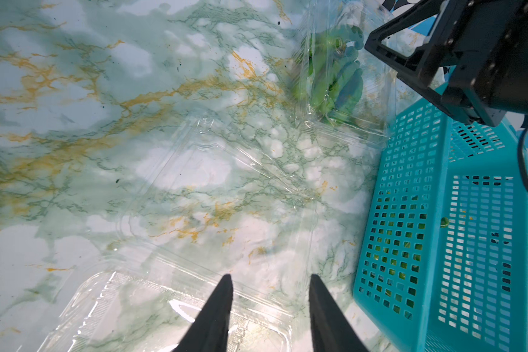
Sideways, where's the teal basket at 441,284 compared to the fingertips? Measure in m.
About 0.308 m to the right.
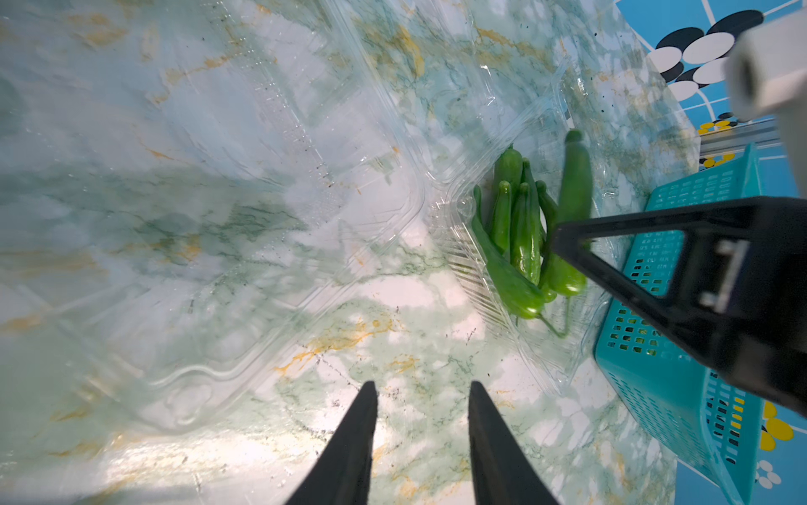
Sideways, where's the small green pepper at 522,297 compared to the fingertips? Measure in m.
About 0.082 m to the right.
